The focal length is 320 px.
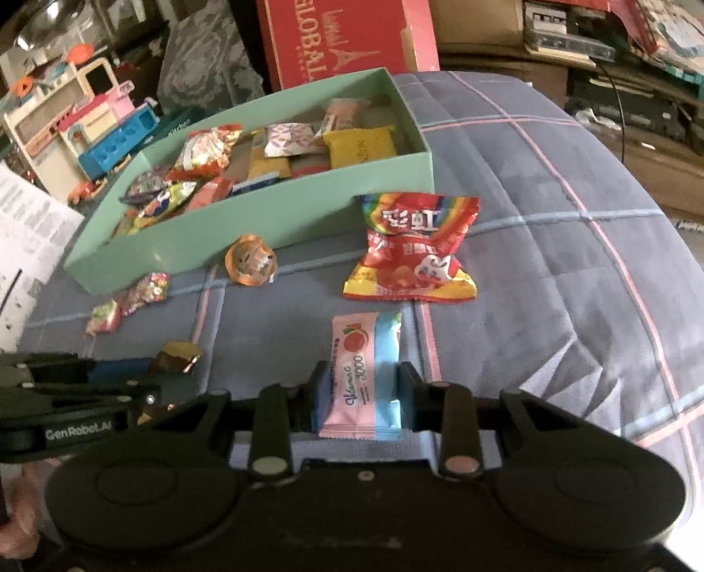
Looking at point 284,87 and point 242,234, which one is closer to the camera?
point 242,234

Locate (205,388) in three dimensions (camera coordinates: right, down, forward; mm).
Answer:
(-106, 66, 193)

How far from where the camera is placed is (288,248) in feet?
0.84

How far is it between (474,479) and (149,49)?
1.60 meters

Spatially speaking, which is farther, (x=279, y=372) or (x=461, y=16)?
(x=461, y=16)

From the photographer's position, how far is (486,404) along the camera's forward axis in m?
0.09

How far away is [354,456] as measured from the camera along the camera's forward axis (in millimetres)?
152

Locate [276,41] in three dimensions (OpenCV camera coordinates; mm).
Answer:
(-177, -497, 501)

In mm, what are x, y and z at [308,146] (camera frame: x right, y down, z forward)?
(-61, -156, 330)

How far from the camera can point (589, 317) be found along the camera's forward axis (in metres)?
0.17

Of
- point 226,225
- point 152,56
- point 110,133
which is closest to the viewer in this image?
point 226,225

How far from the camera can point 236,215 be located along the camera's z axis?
0.23m

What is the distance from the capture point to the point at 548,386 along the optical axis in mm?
151

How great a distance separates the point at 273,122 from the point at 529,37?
57.0 centimetres

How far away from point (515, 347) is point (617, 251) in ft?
0.41

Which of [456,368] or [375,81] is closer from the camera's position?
[456,368]

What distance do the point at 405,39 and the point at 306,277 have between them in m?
0.53

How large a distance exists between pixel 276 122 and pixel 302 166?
0.417 ft

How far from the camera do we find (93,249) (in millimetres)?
288

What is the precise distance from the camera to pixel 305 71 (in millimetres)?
537

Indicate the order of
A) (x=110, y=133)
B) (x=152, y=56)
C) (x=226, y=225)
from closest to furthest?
(x=226, y=225) < (x=110, y=133) < (x=152, y=56)

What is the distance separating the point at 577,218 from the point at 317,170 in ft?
0.77

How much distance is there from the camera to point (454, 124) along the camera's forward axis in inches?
12.74
